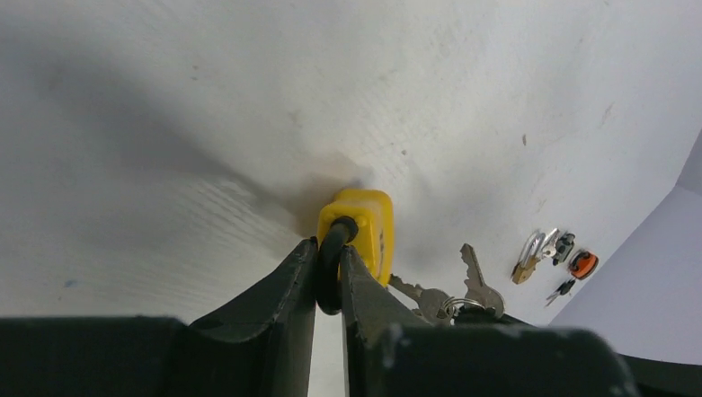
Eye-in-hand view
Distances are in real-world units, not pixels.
distance from pixel [333, 360] to pixel [425, 223]: 13 cm.
pixel [162, 42]–pixel [55, 230] distance: 7 cm.
3D distance between pixel [304, 289] and pixel [173, 103]: 7 cm.
